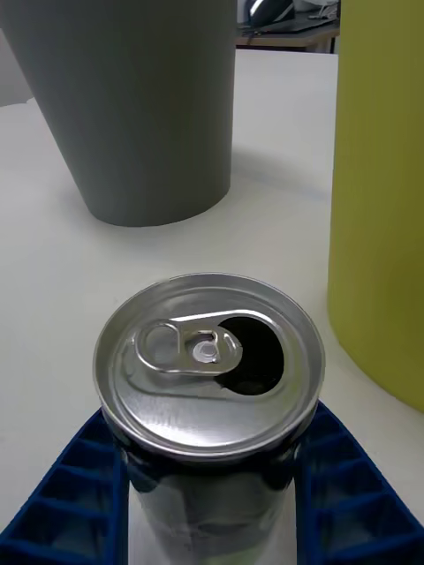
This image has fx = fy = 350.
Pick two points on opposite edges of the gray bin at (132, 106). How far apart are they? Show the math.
Physical span ≈ 15.9 cm
Edge pixels: (42, 113), (232, 113)
Span in the image = 232 − 42 = 190 px
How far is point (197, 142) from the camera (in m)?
0.286
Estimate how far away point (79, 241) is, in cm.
31.6
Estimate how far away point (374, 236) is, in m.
0.142
